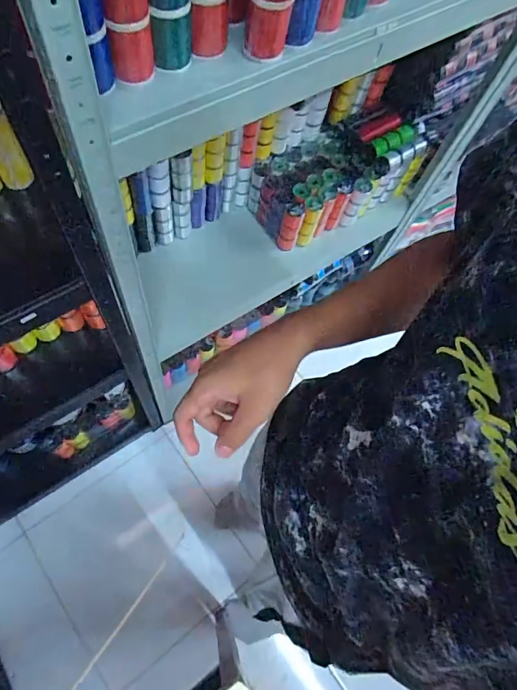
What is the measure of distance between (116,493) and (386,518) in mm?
1229

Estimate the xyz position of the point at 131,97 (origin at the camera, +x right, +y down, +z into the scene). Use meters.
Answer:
(-0.129, -0.242, 0.409)

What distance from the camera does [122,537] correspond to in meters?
1.352

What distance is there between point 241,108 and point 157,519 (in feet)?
4.368

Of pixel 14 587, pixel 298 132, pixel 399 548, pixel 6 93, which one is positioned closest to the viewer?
pixel 399 548

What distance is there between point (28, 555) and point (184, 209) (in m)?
1.098

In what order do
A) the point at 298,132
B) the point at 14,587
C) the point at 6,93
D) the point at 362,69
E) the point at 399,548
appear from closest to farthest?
1. the point at 399,548
2. the point at 6,93
3. the point at 362,69
4. the point at 298,132
5. the point at 14,587

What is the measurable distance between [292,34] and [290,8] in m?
0.037

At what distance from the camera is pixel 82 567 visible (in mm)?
1270

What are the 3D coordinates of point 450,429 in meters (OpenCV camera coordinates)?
(0.112, 0.052, 0.263)

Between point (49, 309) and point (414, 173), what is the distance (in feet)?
3.042

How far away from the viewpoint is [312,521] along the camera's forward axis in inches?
15.82

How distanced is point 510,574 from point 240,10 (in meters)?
0.588

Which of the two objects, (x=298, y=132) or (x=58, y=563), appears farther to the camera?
(x=58, y=563)

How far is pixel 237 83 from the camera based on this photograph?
1.464ft

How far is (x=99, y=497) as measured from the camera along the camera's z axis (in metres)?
1.315

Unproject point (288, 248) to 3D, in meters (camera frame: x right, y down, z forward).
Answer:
(0.063, -0.231, 1.037)

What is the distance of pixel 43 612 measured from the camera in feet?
3.834

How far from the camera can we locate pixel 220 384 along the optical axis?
0.376m

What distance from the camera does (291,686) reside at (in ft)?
3.820

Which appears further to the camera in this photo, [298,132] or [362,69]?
[298,132]

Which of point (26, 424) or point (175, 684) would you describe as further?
point (175, 684)

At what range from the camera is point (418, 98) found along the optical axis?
0.987m
